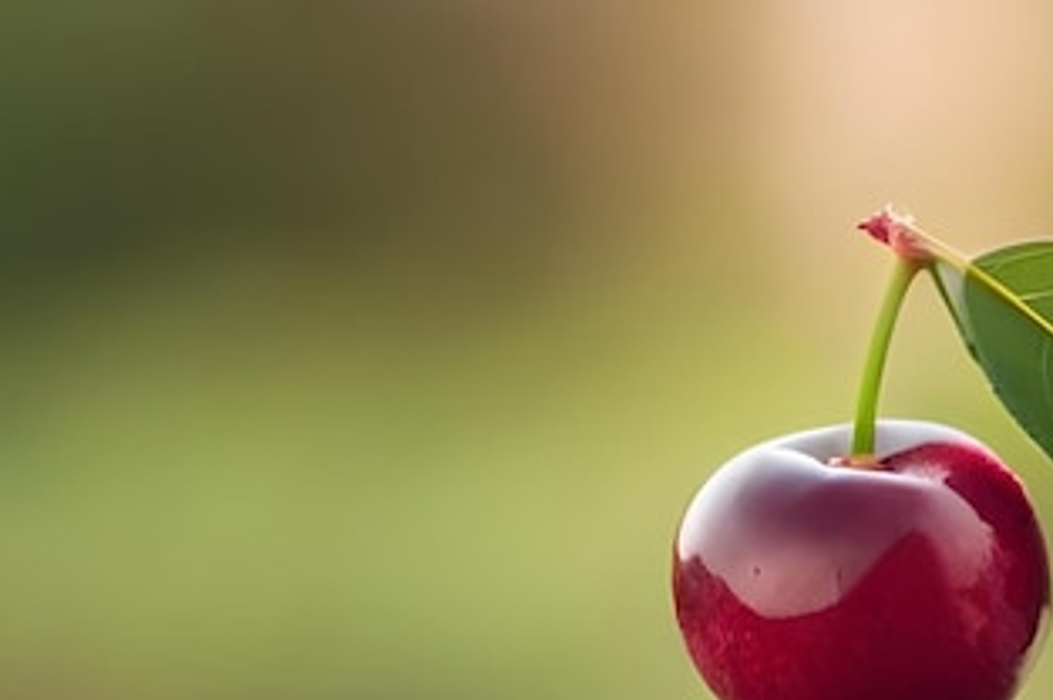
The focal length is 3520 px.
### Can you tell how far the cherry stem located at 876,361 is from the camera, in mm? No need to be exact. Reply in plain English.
Approximately 238 mm.

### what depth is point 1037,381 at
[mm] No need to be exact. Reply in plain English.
Estimated at 237 mm.

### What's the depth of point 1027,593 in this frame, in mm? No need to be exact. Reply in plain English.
It's about 238 mm away.

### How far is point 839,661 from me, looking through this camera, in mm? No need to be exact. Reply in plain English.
Around 232 mm.

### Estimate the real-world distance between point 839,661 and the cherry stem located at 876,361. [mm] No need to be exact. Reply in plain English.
Straight line: 21 mm.

